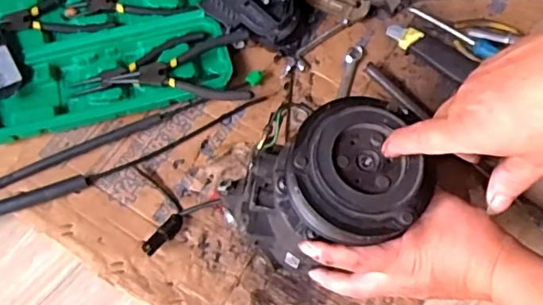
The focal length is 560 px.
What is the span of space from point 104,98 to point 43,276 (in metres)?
0.209

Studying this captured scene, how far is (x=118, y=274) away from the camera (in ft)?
1.951

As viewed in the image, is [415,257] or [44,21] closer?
[415,257]

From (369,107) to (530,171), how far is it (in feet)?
0.411

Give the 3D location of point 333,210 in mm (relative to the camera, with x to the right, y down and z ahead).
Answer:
(44, 42, 405)

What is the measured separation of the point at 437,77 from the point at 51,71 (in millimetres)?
461

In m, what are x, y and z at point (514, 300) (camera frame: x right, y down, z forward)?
(0.165, 0.101, 0.383)

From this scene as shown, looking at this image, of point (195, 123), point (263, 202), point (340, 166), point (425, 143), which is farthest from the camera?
point (195, 123)

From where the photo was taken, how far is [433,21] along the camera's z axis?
0.696 metres

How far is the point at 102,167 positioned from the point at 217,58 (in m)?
0.186

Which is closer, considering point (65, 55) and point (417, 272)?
point (417, 272)

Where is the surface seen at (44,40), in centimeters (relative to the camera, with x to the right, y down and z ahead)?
(-27.6, -13.7, 68.4)

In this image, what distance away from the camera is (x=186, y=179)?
637 millimetres

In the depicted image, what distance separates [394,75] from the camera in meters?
0.669

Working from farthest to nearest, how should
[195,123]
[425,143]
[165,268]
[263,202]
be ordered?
[195,123] → [165,268] → [263,202] → [425,143]

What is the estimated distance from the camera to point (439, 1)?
0.712 m

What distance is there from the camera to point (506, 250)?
401 mm

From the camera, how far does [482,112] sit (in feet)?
1.106

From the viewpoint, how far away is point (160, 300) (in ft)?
1.909

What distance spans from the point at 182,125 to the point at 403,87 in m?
0.265

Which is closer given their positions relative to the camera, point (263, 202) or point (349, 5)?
point (263, 202)

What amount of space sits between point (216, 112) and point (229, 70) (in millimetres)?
52

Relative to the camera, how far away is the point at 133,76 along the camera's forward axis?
65.6cm
